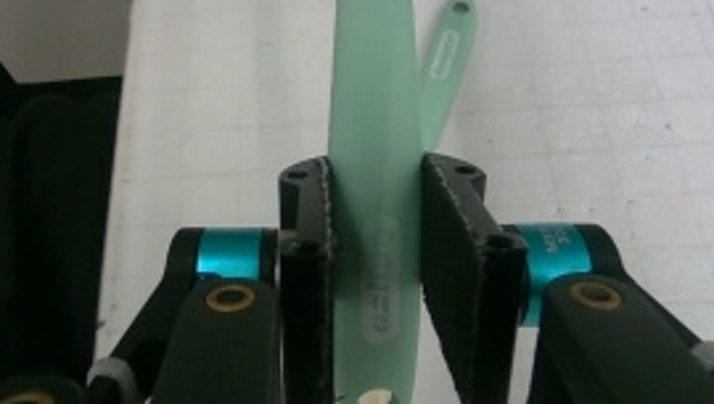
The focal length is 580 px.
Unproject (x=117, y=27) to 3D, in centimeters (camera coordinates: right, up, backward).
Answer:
(-44.3, 32.3, -102.2)

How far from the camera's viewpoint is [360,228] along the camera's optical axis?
0.090m

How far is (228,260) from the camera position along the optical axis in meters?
0.071

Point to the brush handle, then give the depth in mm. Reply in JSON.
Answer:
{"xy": [445, 59], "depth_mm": 232}

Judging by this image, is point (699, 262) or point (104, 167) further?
point (104, 167)

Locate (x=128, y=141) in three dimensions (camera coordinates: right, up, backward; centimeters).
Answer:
(-9.4, 2.5, -23.0)

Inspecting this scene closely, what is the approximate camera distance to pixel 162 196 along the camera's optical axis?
221mm

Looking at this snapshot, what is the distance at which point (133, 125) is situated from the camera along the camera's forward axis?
232 mm

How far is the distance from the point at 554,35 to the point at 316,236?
0.669 ft

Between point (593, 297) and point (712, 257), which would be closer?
point (593, 297)

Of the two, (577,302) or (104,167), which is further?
(104,167)

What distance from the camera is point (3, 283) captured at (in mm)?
316

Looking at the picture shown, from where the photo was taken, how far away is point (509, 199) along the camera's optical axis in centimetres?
21.7

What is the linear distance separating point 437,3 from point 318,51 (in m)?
0.056

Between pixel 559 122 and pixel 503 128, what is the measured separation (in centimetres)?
2.1

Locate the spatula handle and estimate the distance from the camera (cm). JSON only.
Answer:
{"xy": [374, 196], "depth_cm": 9.1}

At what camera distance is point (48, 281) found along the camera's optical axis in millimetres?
331

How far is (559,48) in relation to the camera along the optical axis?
0.787ft

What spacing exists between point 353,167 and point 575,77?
174 millimetres
